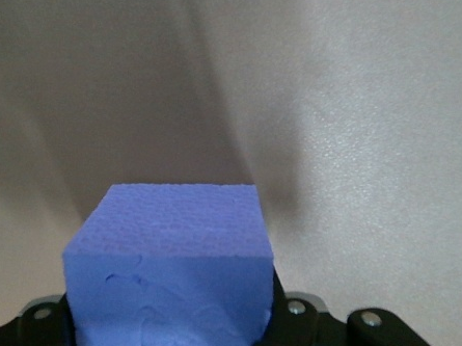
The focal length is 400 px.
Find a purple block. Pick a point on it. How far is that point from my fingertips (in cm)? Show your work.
Where the fingertips would meet: pixel (181, 267), depth ≈ 16.4 cm
Purple block: pixel (169, 262), depth ≈ 10.7 cm
Forward = object depth - fingertip depth = 10.7 - 16.4 = -5.7 cm
Right of the fingertips ≈ 0.1 cm
Down from the fingertips ≈ -2.2 cm
Total distance = √(forward² + right² + down²) = √((-5.7)² + 0.1² + (-2.2)²) = 6.1 cm
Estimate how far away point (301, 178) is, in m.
0.16
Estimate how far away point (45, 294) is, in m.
0.18
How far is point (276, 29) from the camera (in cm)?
15.1
